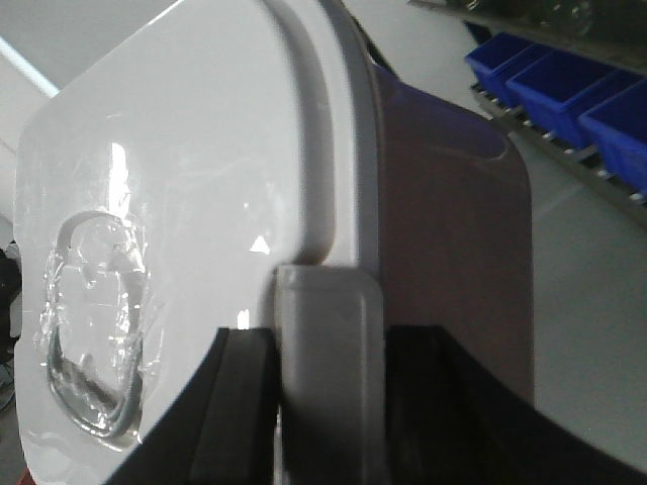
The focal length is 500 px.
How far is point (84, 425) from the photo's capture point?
0.199 meters

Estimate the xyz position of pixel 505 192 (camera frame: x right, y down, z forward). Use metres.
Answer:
(0.072, -0.013, 0.197)

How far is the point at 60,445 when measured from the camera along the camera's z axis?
0.716 ft

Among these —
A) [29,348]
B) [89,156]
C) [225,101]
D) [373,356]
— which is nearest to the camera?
[373,356]

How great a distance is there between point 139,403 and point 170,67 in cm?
11.3

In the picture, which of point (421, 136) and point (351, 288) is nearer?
point (351, 288)

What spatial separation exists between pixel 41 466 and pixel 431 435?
0.737 feet

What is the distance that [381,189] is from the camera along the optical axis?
0.398 ft

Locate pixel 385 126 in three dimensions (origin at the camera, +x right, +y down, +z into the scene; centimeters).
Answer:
(1.8, -2.8, 14.0)

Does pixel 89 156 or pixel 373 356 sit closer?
pixel 373 356

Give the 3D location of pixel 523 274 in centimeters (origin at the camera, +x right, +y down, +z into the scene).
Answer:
(7.8, 1.9, 19.7)

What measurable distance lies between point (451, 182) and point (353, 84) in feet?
0.174

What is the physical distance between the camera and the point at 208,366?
9.4 centimetres

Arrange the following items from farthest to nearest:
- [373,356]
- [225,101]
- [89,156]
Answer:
[89,156] → [225,101] → [373,356]

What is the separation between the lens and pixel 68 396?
212mm

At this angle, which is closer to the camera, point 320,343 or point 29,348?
point 320,343

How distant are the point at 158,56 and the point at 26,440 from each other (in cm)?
21.0

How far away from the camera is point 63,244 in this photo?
0.219m

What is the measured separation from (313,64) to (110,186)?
0.327ft

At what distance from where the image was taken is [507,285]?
0.602ft

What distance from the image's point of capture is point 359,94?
0.422 feet

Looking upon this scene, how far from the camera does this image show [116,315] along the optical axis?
7.16 inches

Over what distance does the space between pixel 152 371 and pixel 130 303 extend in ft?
0.085
